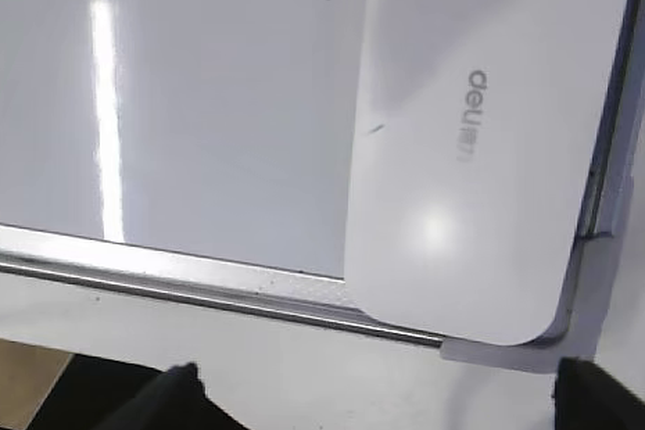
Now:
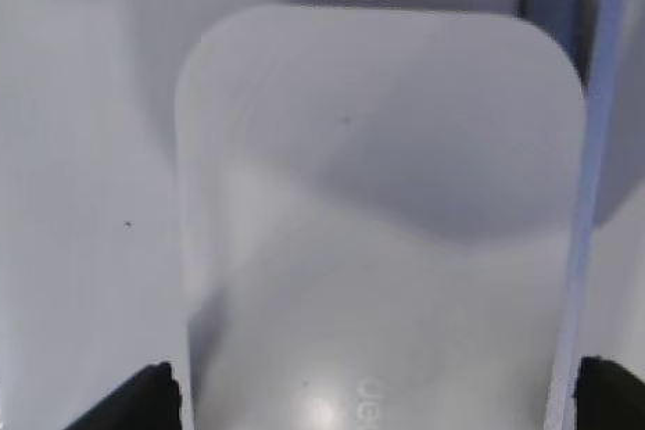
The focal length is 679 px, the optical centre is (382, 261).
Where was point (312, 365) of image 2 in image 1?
[442, 58]
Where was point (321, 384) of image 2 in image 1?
[445, 75]
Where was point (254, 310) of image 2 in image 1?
[409, 12]
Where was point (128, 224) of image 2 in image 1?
out of view
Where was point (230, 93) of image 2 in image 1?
out of view
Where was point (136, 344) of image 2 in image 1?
[317, 96]
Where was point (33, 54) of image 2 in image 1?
out of view
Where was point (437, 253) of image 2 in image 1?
out of view
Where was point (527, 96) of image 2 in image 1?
out of view
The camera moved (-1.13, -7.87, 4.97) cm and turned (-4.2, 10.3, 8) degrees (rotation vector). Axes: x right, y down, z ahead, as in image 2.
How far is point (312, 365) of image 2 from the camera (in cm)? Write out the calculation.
In image 1: (442, 58)
Lens distortion: small
With the camera's turn undone = (442, 58) rotated by (4.2, -10.3, -8) degrees = (287, 4)
Shift in y = 4 − 365 = -361 px
Pixels from centre = 4 − 261 = -257 px
Depth = (focal length × move down − pixels from centre × move ahead) / shift = (679 × (-7.87) − (-257) × 4.97) / (-361) = (-5343.73 − (-1277.29)) / (-361) = -4066.44 / (-361) = 11.3 cm
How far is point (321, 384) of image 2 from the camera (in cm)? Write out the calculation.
In image 1: (445, 75)
Lens distortion: small
With the camera's turn undone = (445, 75) rotated by (4.2, -10.3, -8) degrees = (292, 21)
Shift in y = 21 − 384 = -363 px
Pixels from centre = 21 − 261 = -240 px
Depth = (focal length × move down − pixels from centre × move ahead) / shift = (679 × (-7.87) − (-240) × 4.97) / (-363) = (-5343.73 − (-1192.8)) / (-363) = -4150.93 / (-363) = 11.4 cm
